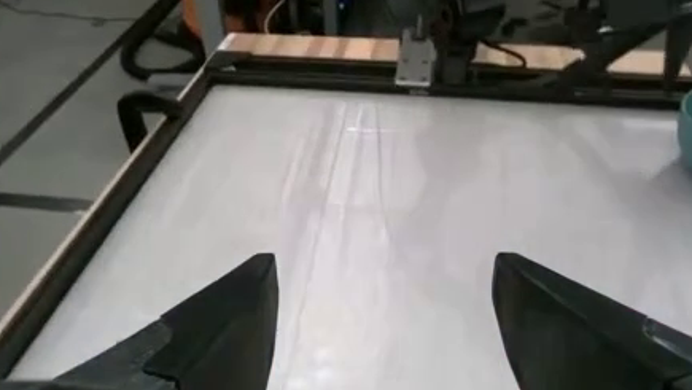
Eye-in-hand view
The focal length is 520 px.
In the comparison between the spot at (567, 201) and the spot at (56, 163), the closer to the camera is the spot at (567, 201).
The vector from the spot at (178, 70) to the spot at (567, 201) has a length of 95.7 inches.
In the real scene, the spot at (233, 45) and the spot at (268, 5) are separated by 74.4 inches, point to point.
When the spot at (80, 344) and the spot at (268, 5) are compared by camera distance, the farther is the spot at (268, 5).
The spot at (513, 344) and the spot at (233, 45) differ in depth, and the closer of them is the spot at (513, 344).
